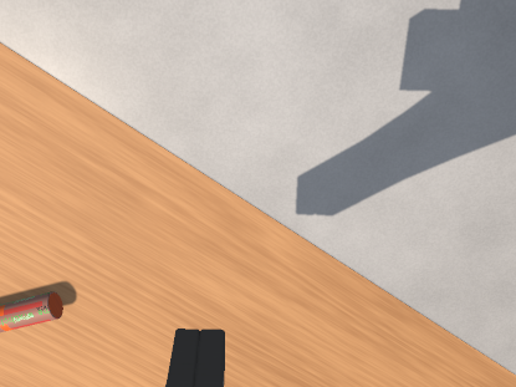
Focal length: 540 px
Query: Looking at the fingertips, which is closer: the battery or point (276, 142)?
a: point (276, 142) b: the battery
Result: a
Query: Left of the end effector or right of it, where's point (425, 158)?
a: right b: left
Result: a
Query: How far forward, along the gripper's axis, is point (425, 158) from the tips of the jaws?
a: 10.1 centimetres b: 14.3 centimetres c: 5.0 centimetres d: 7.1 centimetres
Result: c
